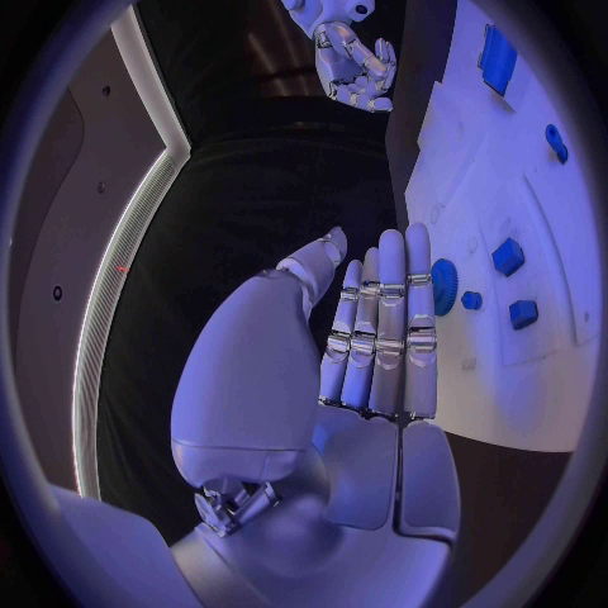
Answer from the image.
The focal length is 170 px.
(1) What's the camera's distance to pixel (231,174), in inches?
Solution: About 39.2 in.
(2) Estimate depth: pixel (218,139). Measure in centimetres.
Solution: 123.1 cm, roughly.
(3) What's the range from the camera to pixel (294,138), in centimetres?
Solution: 104.9 cm from the camera.
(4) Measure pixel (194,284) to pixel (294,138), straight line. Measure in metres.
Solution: About 1.059 m.
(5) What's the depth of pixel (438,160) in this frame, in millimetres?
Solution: That's 174 mm.
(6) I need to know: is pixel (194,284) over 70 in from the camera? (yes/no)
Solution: No.
